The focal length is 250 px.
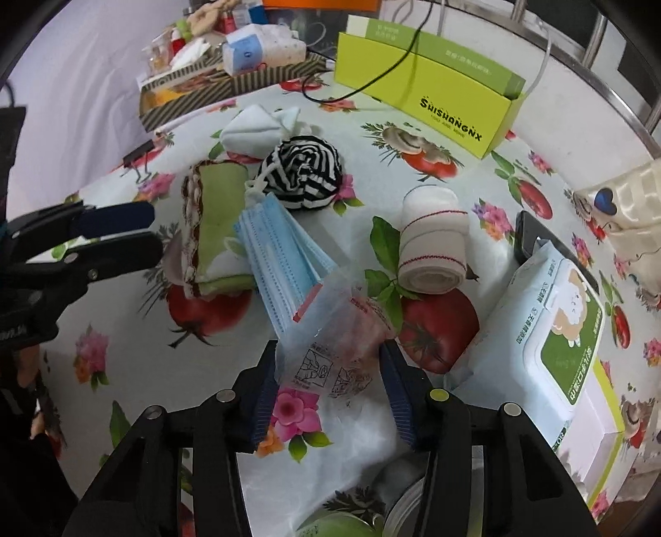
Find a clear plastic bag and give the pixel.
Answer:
(331, 351)

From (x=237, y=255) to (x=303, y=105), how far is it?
0.256 m

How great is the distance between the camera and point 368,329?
114mm

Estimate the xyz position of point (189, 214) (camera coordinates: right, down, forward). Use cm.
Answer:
(-9.3, -4.4, 14.5)

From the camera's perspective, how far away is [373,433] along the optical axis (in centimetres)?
13.2

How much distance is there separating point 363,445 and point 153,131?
17.70 inches

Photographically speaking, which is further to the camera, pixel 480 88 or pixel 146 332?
pixel 480 88

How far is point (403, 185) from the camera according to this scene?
21.9cm

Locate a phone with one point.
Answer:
(533,236)

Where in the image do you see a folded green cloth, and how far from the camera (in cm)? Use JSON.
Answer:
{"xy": [218, 215], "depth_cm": 15.3}

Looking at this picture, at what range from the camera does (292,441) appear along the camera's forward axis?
0.128m

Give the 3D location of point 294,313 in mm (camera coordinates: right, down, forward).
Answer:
(-16, 15, 113)

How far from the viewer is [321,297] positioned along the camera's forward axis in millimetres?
111

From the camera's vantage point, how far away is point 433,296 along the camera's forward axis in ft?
0.568

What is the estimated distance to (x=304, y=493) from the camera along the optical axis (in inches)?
4.46

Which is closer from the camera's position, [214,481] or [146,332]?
[214,481]

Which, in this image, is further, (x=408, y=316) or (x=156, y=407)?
(x=408, y=316)

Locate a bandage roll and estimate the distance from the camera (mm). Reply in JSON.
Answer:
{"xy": [434, 244], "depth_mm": 141}

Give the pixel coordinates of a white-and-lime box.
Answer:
(595, 413)

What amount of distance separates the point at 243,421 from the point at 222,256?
10.2 cm

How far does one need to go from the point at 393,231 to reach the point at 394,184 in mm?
56

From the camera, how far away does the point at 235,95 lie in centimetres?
30.3
